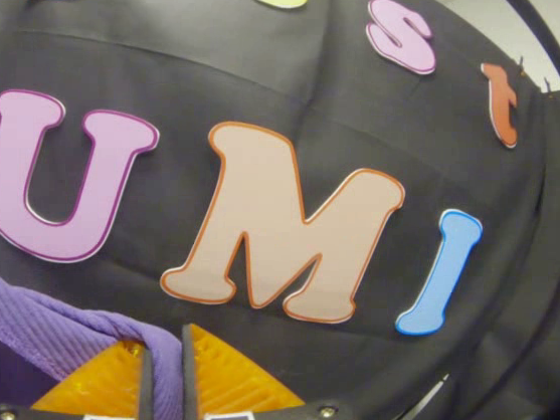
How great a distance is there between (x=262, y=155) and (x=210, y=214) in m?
0.11

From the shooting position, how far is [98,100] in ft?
1.21

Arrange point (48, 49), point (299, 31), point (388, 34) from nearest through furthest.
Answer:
point (48, 49) → point (299, 31) → point (388, 34)

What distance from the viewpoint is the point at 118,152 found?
0.37 metres

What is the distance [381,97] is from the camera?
541mm

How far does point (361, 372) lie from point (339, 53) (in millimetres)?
667

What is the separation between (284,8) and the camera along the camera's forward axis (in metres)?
0.49

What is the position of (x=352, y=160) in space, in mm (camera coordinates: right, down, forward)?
(119, -85, 500)

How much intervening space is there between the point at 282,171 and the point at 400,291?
345 millimetres

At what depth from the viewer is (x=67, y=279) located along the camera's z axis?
0.36 m

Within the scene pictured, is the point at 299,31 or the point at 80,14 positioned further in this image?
the point at 299,31

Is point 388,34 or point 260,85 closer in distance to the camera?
point 260,85

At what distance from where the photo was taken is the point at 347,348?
526 millimetres

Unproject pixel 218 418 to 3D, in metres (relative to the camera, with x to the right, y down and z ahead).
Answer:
(-0.010, 0.065, 0.070)

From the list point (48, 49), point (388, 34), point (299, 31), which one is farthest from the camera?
point (388, 34)

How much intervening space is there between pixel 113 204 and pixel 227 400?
1.177ft

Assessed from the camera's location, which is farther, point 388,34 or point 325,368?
point 388,34

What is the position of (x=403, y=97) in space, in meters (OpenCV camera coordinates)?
(0.260, -0.232, 0.564)

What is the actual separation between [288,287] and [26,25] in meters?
0.66

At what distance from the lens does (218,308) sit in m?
0.43

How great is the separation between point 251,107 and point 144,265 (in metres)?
0.29

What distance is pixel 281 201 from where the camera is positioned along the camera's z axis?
44.3cm

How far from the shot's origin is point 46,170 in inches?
13.68
